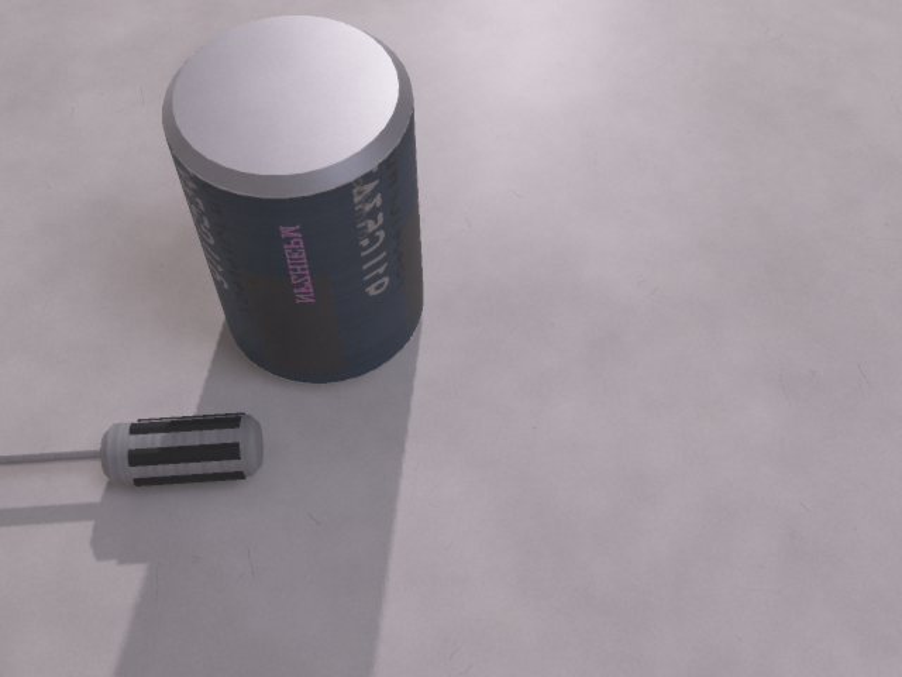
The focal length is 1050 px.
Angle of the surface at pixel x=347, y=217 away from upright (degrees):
0°
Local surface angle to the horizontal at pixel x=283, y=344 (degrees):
90°
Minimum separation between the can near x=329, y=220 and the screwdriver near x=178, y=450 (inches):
0.8in
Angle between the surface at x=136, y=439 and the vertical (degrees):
83°
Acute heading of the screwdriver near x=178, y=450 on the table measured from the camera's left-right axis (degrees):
4°
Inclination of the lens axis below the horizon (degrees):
57°
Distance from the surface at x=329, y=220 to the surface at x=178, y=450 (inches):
3.8in
